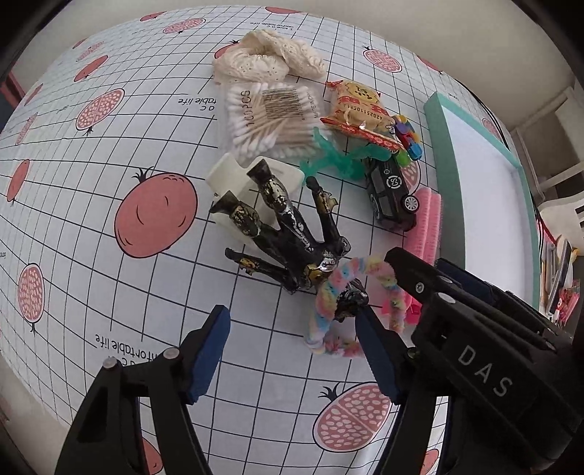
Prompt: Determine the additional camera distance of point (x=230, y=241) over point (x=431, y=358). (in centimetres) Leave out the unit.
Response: 7.6

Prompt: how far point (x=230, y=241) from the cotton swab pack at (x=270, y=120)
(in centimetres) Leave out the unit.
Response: 8.7

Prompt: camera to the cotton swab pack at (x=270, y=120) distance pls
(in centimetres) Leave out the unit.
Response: 13.5

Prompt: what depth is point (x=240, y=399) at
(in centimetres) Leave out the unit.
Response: 12.0

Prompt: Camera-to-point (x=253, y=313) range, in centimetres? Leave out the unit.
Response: 13.3

